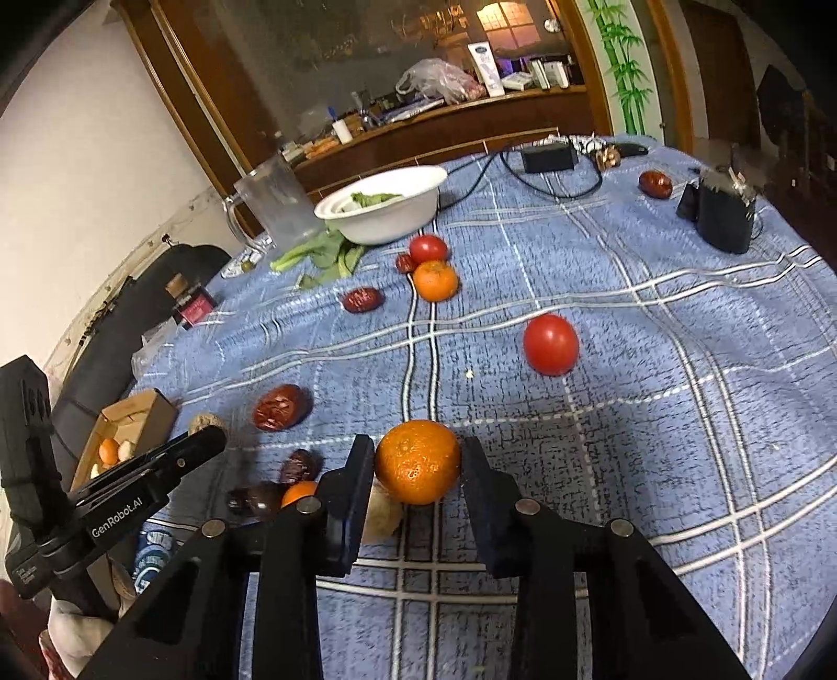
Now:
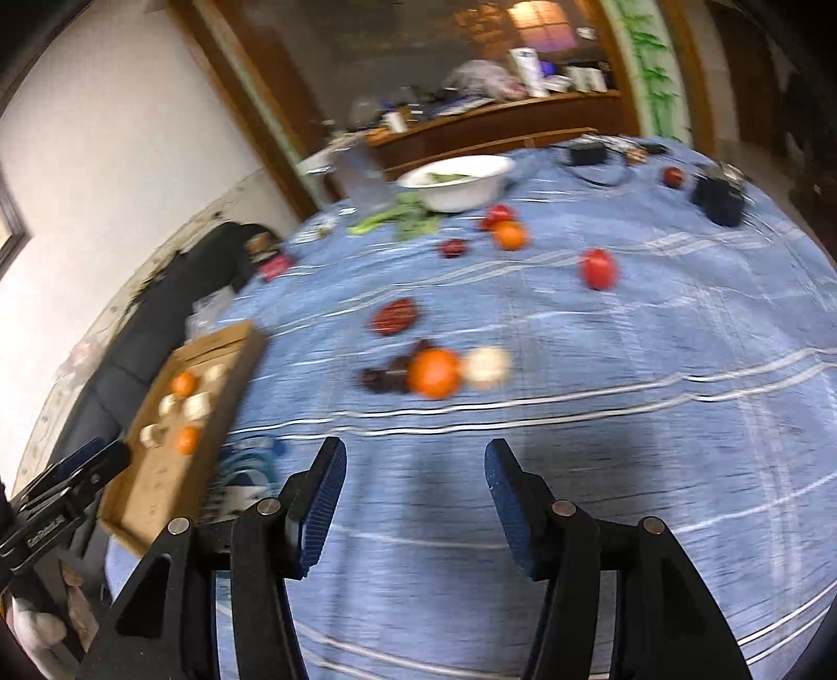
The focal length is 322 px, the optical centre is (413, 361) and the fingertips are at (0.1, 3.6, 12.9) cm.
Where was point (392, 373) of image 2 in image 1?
[255, 504]
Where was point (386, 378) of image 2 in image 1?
[250, 507]
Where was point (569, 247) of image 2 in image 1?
[511, 295]
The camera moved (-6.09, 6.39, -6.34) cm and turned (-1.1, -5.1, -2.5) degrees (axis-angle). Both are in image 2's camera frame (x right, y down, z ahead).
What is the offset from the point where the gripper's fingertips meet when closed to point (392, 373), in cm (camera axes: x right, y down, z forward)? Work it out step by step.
In image 1: (255, 504)
Lens distortion: too large to triangulate
Depth by eye ≈ 21.9 cm
Right of the camera = (x − centre x) × depth ÷ focal length = (392 − 413) × 21.9 ÷ 322 = -1.4 cm
Down from the camera = (y − centre y) × depth ÷ focal length = (373 − 361) × 21.9 ÷ 322 = 0.8 cm
From the fingertips = (right, down, depth) − fingertips = (-1.4, 0.8, 21.9) − (0.1, 3.6, 12.9) = (-1.5, -2.8, 9.0) cm
Between the fingers? no
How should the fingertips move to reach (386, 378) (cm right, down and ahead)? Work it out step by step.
In image 1: (250, 507)
Lens distortion: too large to triangulate
Depth by eye ≈ 22.6 cm
Right of the camera = (x − centre x) × depth ÷ focal length = (386 − 413) × 22.6 ÷ 322 = -1.9 cm
Down from the camera = (y − centre y) × depth ÷ focal length = (378 − 361) × 22.6 ÷ 322 = 1.2 cm
From the fingertips = (right, down, depth) − fingertips = (-1.9, 1.2, 22.6) − (0.1, 3.6, 12.9) = (-2.0, -2.4, 9.7) cm
Between the fingers? no
